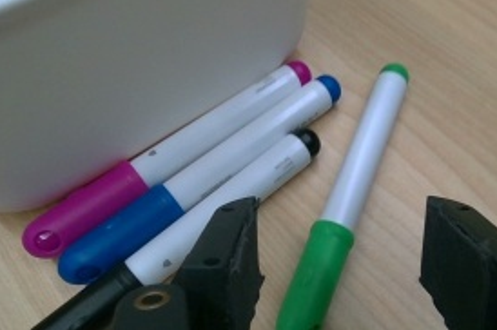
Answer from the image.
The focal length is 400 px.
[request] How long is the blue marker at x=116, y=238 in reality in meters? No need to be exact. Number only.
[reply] 0.13
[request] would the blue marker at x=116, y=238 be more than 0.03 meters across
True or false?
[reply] false
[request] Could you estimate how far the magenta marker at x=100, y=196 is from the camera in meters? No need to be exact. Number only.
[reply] 0.15
